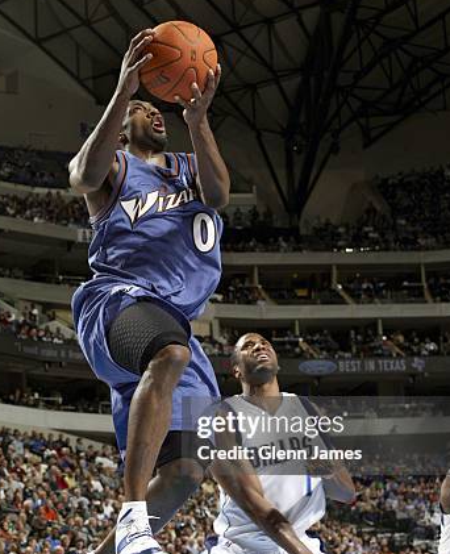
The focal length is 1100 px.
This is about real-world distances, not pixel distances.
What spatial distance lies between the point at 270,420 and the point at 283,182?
38.8m

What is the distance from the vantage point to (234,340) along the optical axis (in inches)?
1489

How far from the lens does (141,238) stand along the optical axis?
446 cm

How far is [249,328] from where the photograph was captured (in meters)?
39.3

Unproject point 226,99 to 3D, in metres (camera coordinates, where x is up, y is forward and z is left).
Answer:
(6.44, 40.21, -0.07)

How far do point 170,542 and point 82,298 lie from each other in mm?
11623

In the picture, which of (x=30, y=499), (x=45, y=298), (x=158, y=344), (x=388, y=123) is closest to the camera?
(x=158, y=344)

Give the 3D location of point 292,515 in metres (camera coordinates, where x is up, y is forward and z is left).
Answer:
(-1.09, 5.05, -0.31)

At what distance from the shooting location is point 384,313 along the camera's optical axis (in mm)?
38682

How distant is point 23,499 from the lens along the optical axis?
1924 cm

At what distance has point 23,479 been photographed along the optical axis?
20978mm

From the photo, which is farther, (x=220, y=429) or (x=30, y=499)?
(x=30, y=499)

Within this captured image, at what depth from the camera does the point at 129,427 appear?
4.03 metres

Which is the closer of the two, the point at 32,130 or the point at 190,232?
the point at 190,232

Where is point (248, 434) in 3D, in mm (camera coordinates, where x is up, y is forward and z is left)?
(-667, 4653, -97)

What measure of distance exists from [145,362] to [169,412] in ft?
0.67

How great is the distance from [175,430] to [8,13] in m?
34.9

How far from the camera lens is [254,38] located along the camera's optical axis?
37.2 metres

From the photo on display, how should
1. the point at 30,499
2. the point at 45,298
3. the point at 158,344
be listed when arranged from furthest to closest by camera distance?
1. the point at 45,298
2. the point at 30,499
3. the point at 158,344

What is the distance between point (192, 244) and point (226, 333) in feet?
110

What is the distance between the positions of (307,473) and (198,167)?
148 cm

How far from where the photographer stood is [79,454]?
25.4 meters
